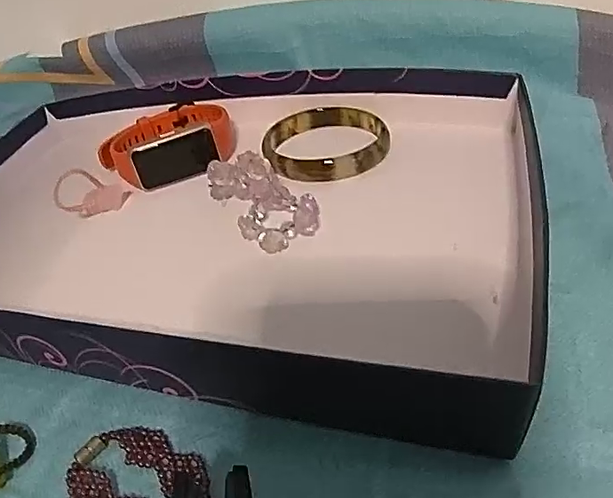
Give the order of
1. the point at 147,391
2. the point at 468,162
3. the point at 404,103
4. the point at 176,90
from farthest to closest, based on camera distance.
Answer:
the point at 176,90 > the point at 404,103 > the point at 468,162 > the point at 147,391

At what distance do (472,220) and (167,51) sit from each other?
0.28 metres

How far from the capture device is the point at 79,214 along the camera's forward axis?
0.26 metres

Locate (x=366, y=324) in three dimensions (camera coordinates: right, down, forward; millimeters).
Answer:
(20, 24, 176)

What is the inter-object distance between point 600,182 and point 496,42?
0.14 metres

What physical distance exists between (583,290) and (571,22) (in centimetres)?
21.1

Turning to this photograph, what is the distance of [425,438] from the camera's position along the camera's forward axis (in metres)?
0.13

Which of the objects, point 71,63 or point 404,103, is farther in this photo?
point 71,63

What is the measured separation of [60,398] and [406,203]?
0.15 meters

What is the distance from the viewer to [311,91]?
285 millimetres

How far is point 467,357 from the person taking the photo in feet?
0.52

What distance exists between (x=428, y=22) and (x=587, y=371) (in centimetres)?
25.3

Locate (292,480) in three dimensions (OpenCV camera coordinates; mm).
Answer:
(-2, 61, 135)

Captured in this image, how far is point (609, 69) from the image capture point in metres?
0.30

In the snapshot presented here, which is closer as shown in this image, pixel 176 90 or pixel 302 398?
pixel 302 398

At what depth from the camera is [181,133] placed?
0.26 metres

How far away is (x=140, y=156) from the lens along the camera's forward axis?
25.4cm

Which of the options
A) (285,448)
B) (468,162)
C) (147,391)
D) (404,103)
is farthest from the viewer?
(404,103)

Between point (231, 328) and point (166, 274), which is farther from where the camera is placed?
point (166, 274)

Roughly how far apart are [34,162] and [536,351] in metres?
0.32

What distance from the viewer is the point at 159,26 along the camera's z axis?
0.39 metres

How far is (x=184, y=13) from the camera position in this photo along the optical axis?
0.39 metres

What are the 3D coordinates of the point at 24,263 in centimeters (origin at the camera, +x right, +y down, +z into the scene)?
(-13.5, 0.3, 23.8)
